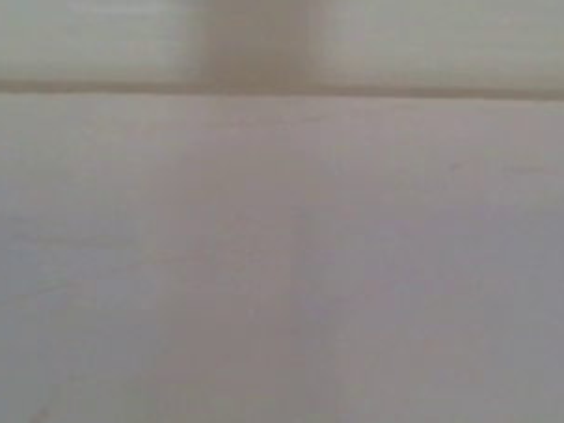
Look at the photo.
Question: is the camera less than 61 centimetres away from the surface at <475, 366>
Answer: Yes

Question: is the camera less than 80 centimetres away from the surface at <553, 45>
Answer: Yes

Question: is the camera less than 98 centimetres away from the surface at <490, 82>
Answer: Yes

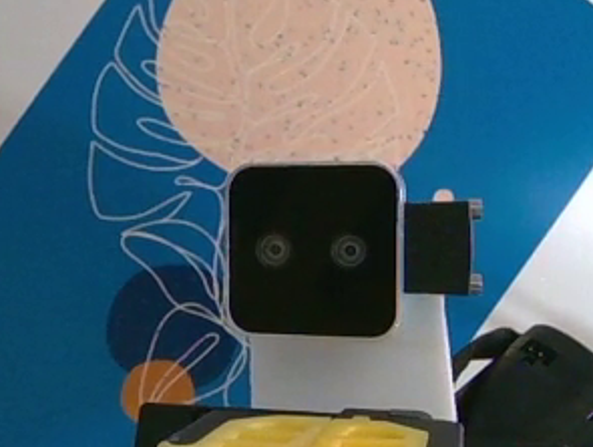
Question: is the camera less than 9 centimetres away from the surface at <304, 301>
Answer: No

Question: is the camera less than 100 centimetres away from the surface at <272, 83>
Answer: Yes

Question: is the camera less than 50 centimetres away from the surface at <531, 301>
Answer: No

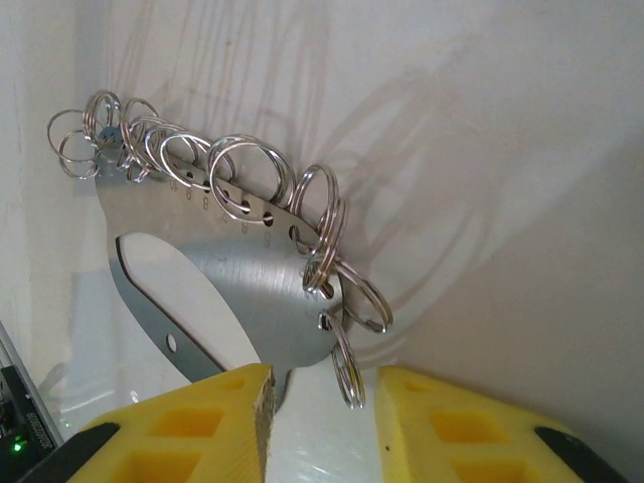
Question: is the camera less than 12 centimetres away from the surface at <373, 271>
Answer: Yes

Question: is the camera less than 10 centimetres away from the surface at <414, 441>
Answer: Yes

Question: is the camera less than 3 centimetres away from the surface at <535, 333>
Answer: No

